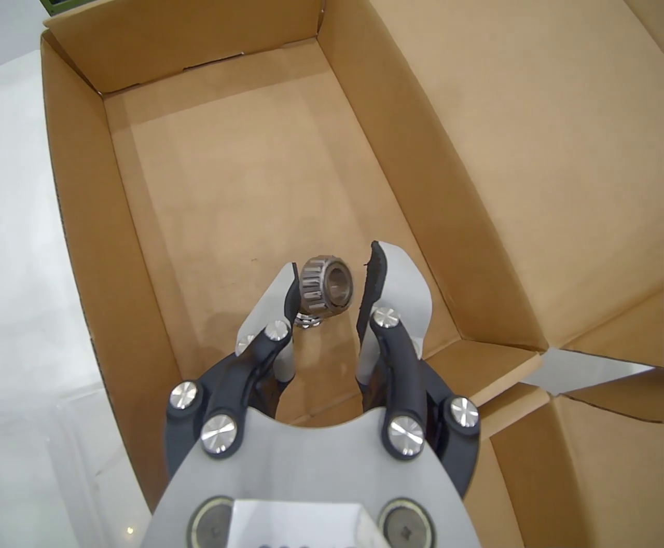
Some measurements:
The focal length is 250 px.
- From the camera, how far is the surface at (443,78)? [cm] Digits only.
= 14.6
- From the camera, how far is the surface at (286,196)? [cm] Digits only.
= 19.5
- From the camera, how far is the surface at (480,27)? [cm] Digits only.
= 14.9
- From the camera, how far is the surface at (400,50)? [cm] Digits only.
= 15.0
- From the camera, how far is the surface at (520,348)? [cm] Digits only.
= 14.0
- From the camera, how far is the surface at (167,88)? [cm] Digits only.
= 20.3
